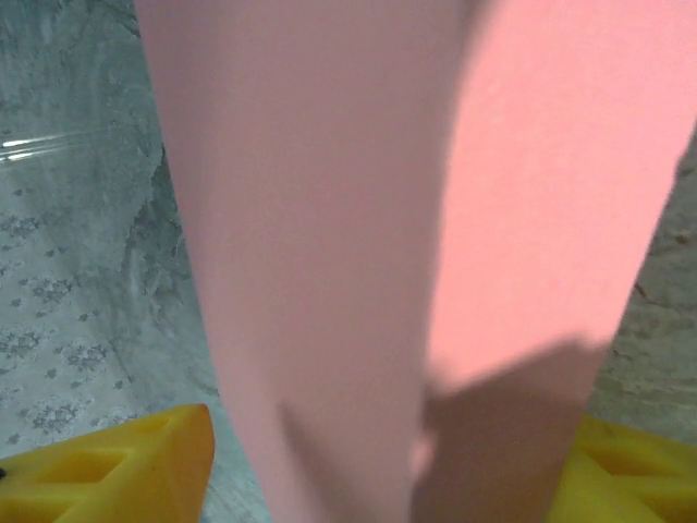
Estimate the camera's range to point (518, 302). Tell me briefly.
I'd say 47 mm.
I want to know how far point (52, 161) is from the camera. Tell me briefly.
I'd say 424 mm.
Is point (130, 51) more than 100 mm from where the picture was taken?
Yes.
What depth does the camera see point (157, 364) at? Tell me briefly.
Approximately 415 mm.
